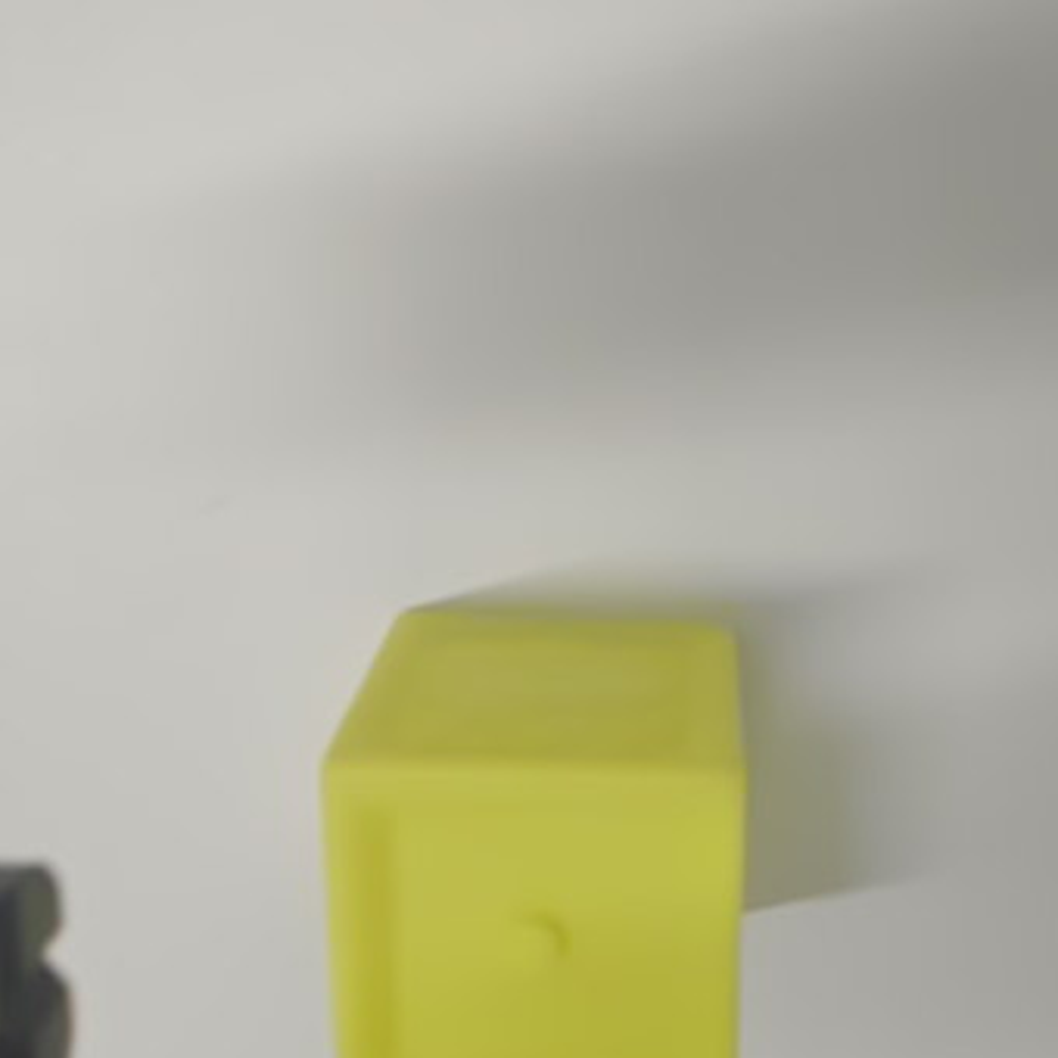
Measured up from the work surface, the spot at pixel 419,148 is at 0.000 meters.
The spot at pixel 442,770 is 0.053 meters above the work surface.
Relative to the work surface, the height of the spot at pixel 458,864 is 0.054 meters.
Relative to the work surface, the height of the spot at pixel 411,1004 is 0.054 meters.
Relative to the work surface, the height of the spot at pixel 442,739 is 0.044 meters.
